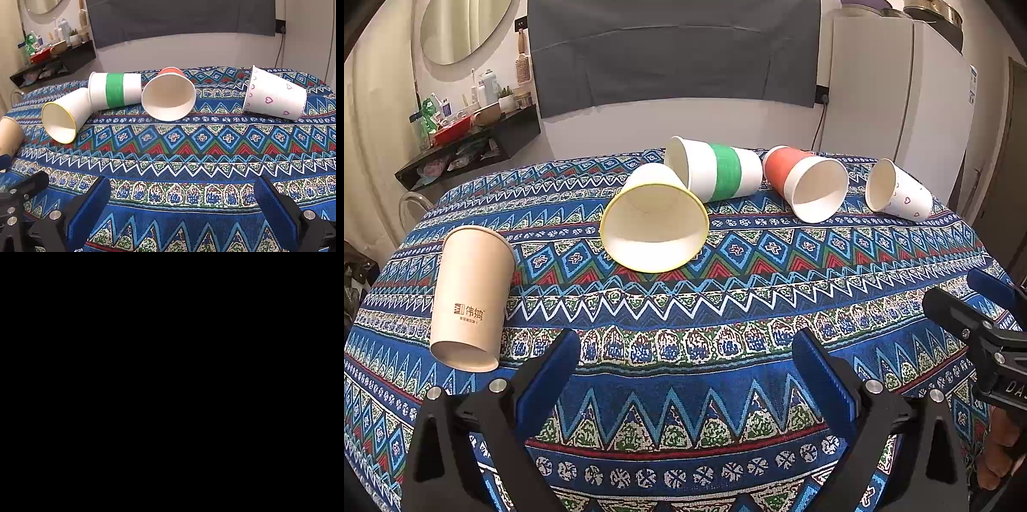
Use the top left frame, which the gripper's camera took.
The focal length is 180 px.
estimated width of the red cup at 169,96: 8 cm
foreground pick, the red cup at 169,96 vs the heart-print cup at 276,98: the heart-print cup
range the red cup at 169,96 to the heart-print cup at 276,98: 16 cm
